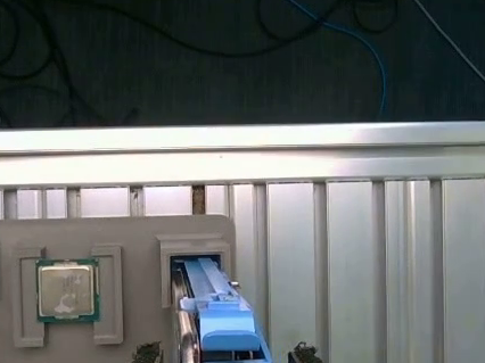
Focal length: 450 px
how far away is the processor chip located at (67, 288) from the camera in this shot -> Estimated at 265 mm.
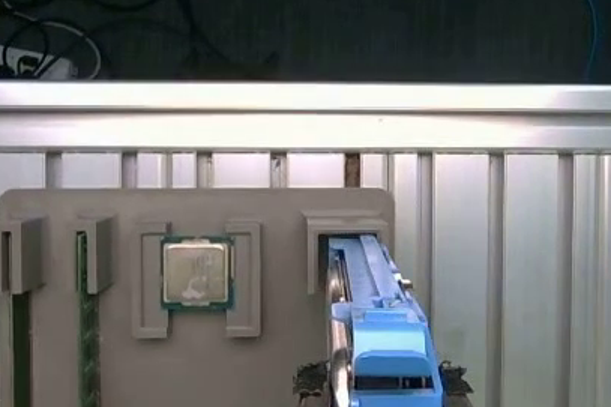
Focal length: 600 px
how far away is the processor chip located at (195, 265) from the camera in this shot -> Estimated at 299 mm.
